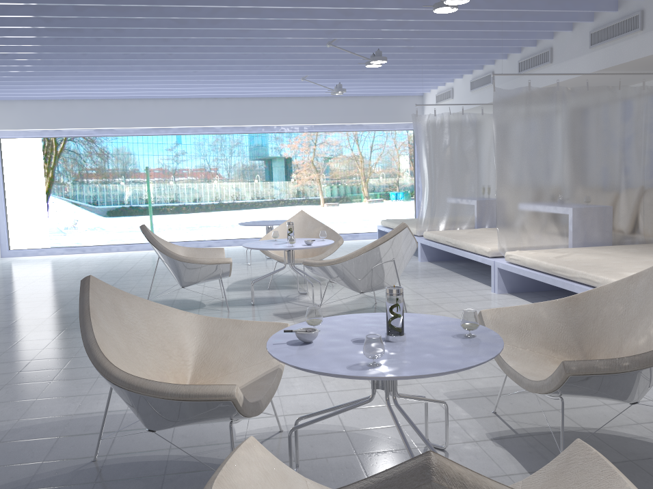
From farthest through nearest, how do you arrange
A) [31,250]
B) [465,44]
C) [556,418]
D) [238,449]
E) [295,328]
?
[31,250]
[465,44]
[556,418]
[295,328]
[238,449]

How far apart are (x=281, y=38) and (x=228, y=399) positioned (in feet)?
16.3

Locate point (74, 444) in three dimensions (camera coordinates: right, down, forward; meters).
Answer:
(-1.08, 0.86, 2.62)

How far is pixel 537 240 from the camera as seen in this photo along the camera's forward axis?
221 inches

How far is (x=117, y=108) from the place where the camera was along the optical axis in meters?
9.61

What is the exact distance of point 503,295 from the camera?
17.9 feet

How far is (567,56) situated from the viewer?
6.01 m

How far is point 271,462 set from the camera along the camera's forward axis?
59.0 inches

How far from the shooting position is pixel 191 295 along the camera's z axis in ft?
19.5

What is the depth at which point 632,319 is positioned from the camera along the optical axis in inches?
100.0

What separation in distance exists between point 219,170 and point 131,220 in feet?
6.31

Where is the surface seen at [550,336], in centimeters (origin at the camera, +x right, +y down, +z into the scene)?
(102, 42, 275)

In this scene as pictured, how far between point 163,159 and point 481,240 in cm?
718

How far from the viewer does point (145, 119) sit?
31.8 ft

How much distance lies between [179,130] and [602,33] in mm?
6653

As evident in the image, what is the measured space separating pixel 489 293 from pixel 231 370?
3553 mm

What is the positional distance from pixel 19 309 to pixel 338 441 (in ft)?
13.6

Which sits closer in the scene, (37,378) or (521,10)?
(37,378)

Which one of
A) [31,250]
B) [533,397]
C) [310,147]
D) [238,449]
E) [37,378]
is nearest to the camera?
[238,449]

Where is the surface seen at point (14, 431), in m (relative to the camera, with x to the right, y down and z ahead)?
(-1.42, 0.86, 2.78)

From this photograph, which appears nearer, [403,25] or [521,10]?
[521,10]

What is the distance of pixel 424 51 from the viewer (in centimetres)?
674

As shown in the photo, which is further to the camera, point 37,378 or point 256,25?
point 256,25
